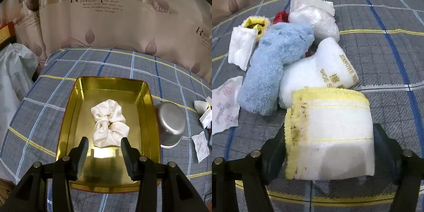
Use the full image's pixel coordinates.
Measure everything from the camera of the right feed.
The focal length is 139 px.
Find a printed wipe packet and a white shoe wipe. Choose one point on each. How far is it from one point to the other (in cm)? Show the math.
Printed wipe packet: at (217, 108), depth ≈ 13.6 cm
White shoe wipe: at (318, 72), depth ≈ 13.1 cm
Gap across the image ≈ 14.4 cm
Depth gap = 13.6 − 13.1 = 0.5 cm
Straight-line distance = √(gap across the image² + depth gap²) = √(14.4² + 0.5²) = 14.4 cm
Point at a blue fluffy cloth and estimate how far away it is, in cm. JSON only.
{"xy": [274, 68], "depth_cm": 11.8}
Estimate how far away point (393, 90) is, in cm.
13.9
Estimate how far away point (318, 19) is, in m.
0.16
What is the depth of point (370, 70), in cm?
15.8
